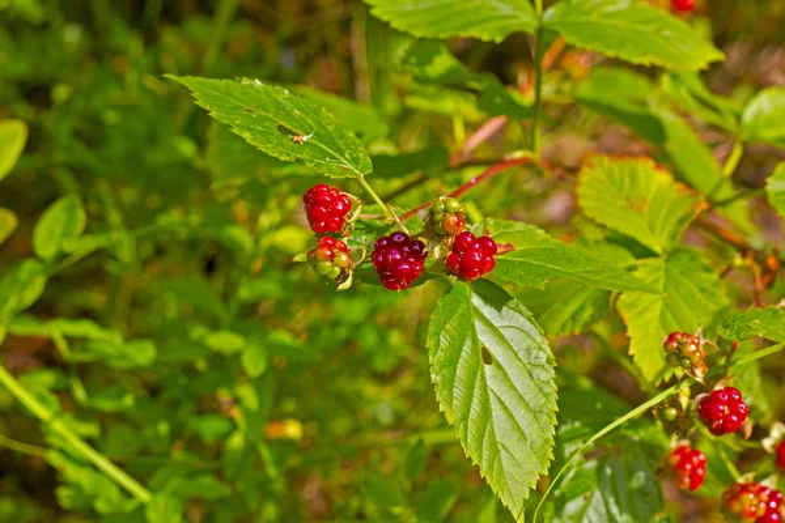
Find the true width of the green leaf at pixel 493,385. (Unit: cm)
2.7cm.
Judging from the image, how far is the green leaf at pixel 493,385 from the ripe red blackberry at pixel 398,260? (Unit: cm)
3.8cm.
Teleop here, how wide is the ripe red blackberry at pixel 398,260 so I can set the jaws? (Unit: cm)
1.2cm.
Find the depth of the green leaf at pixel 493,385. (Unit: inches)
10.3in.
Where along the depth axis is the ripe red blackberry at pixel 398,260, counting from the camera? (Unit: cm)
24.9cm.
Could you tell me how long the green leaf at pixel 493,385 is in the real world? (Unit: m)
0.054m.
